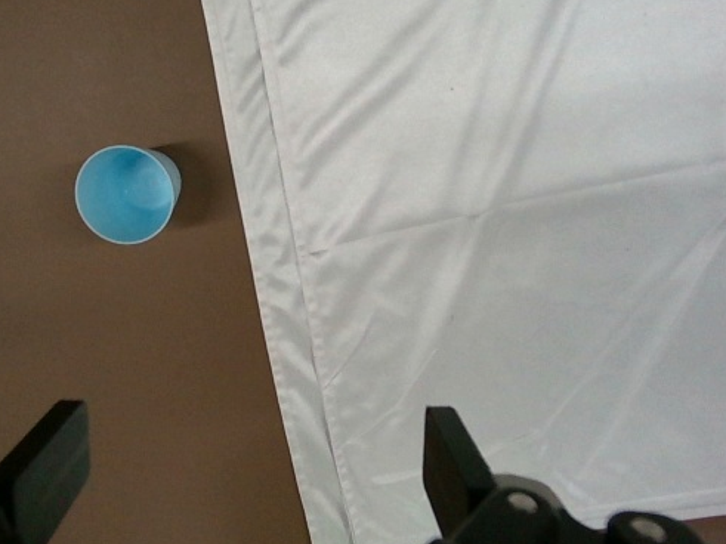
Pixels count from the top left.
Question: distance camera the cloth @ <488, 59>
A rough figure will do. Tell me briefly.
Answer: 50 cm from the camera.

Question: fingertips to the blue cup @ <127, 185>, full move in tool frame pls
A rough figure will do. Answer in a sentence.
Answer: It's 14 cm to the left, 6 cm up and 36 cm forward in the gripper's frame.

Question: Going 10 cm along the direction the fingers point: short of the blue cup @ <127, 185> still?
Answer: yes

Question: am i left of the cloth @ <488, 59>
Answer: yes

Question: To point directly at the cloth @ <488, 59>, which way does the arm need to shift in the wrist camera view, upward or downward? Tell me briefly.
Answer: Move up in the image.

